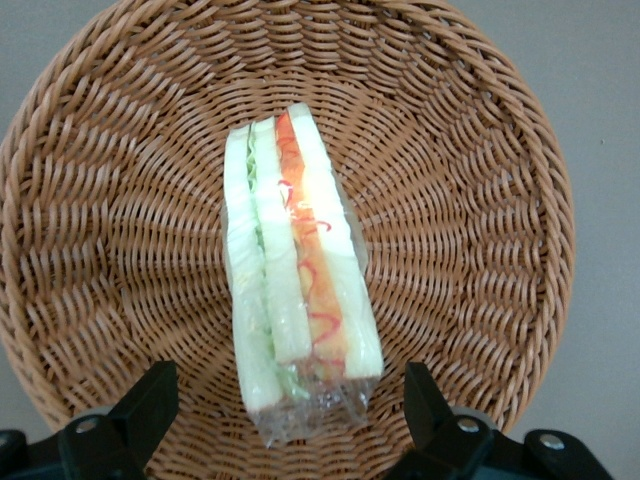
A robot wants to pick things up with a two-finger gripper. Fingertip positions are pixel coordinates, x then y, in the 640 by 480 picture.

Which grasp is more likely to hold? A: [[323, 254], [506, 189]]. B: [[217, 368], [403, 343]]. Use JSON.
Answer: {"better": "B", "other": "finger_hits_object"}

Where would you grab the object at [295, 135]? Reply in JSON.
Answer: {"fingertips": [[199, 312], [388, 238]]}

